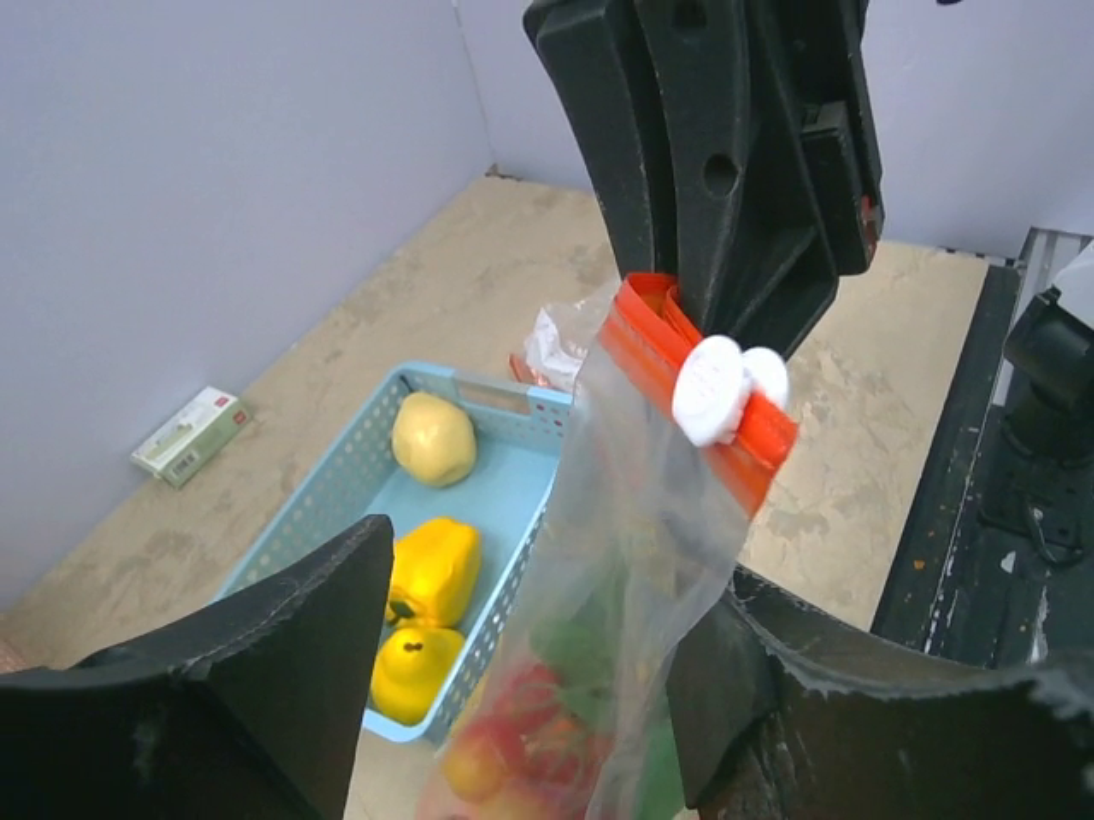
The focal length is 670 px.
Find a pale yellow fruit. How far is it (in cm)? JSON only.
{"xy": [431, 434], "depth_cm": 59.2}
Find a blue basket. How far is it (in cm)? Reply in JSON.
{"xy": [359, 479], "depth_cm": 61.4}
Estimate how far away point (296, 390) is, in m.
0.769
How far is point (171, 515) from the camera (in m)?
0.677
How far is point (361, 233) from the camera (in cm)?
87.8
